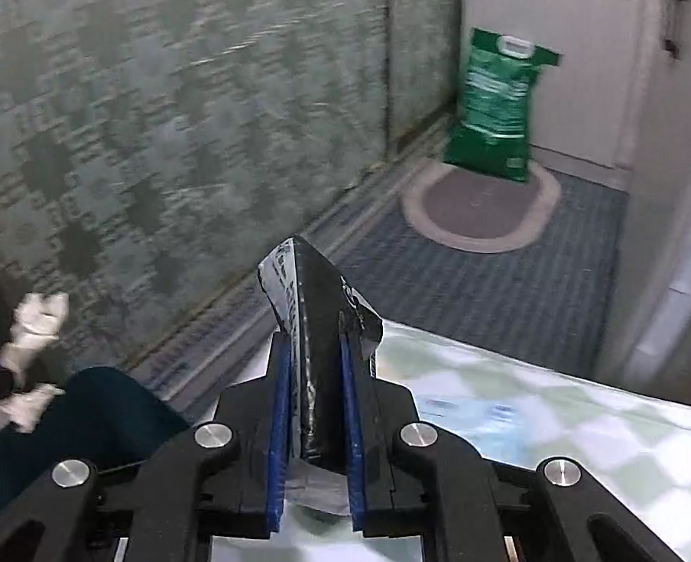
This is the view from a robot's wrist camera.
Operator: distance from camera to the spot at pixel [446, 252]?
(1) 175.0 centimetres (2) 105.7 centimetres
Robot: 2
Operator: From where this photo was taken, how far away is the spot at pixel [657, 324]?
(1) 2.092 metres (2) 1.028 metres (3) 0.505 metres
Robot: 3
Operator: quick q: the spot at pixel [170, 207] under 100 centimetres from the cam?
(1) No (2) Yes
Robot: 2
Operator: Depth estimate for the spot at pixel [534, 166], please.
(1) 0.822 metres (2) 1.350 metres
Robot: 2
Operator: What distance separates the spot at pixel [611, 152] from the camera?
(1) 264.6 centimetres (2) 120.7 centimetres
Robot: 2
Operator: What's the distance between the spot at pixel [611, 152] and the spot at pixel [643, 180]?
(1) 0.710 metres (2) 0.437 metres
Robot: 2
